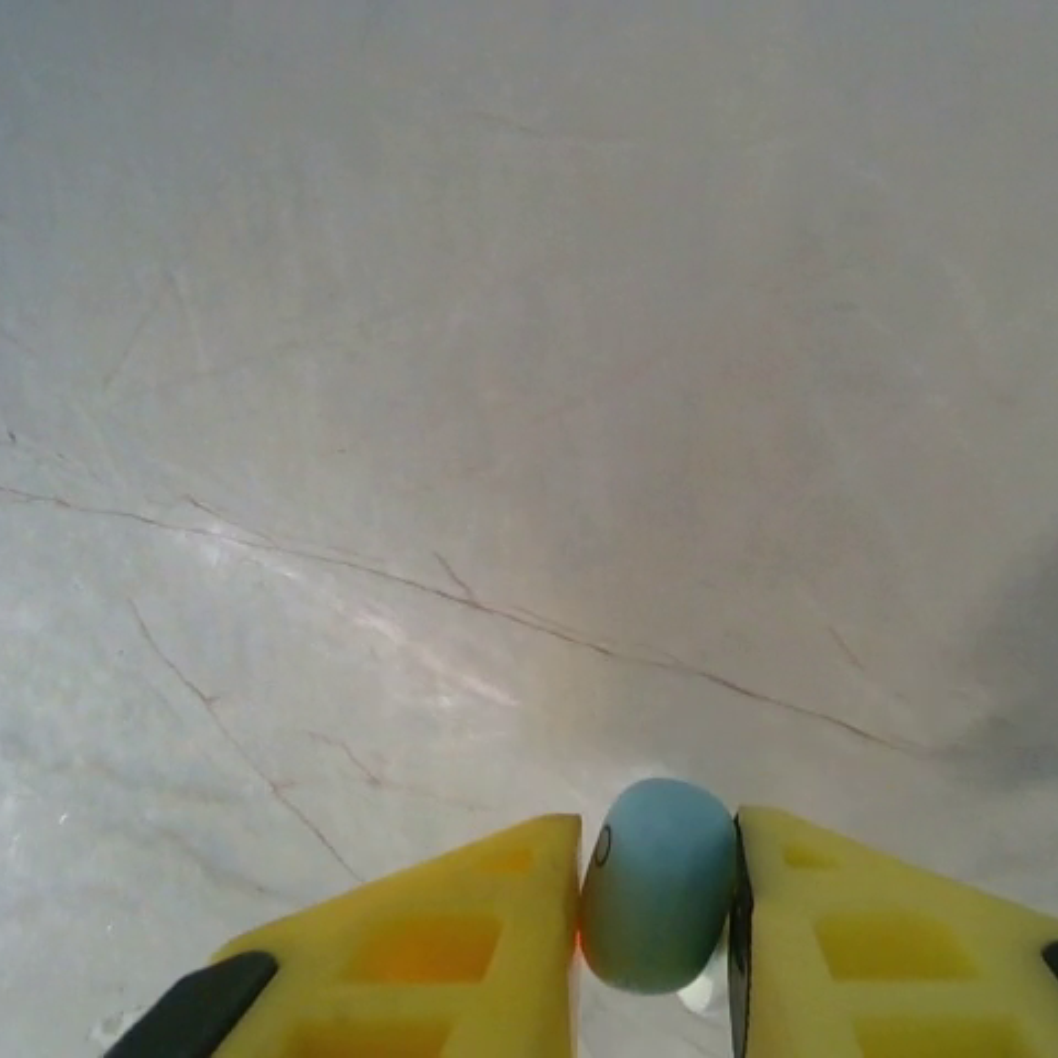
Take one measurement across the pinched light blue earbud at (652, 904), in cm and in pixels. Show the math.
Physical size ~ 2.1 cm
Endpoints: (626, 991), (691, 782)
Size in pixels = sqrt((691 - 626)**2 + (991 - 782)**2) = 219 px
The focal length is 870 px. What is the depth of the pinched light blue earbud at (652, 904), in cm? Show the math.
Distance from the camera = focal length * physical size / size in pixels = 870 * 2.1 / 219 = 8.3 cm
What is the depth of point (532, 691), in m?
0.107
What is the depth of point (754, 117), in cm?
8.8
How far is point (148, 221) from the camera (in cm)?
9.7
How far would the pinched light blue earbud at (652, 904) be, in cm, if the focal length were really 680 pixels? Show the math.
Distance from the camera = focal length * physical size / size in pixels = 680 * 2.1 / 219 = 6.5 cm
